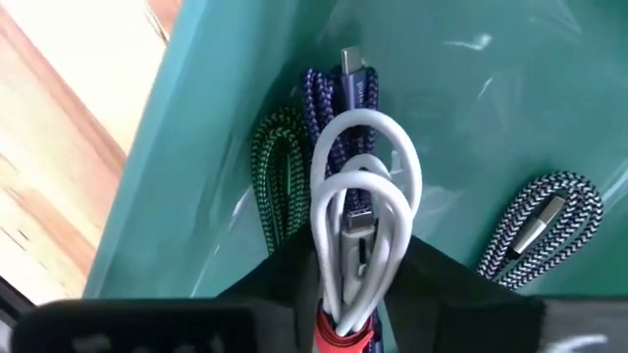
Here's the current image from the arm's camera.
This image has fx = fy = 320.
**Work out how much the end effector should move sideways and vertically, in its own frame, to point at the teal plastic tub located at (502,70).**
right: 5.6 cm, up: 5.2 cm

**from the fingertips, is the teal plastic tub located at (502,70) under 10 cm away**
yes

